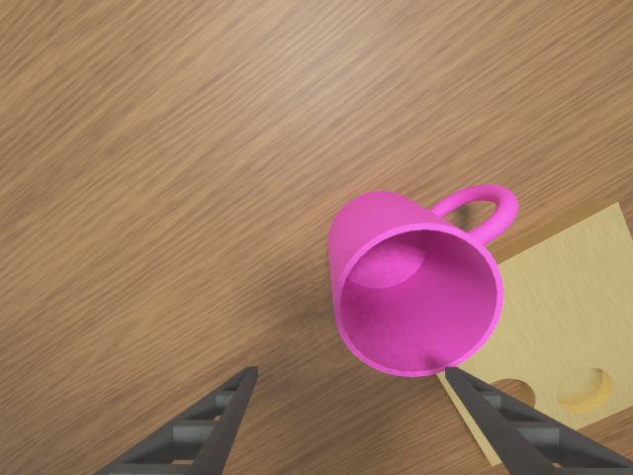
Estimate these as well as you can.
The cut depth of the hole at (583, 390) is 1.0 centimetres.
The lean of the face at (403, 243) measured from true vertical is 90°.
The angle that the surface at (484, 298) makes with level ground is 90°.
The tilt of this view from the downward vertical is 16°.
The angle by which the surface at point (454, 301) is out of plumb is 0°.
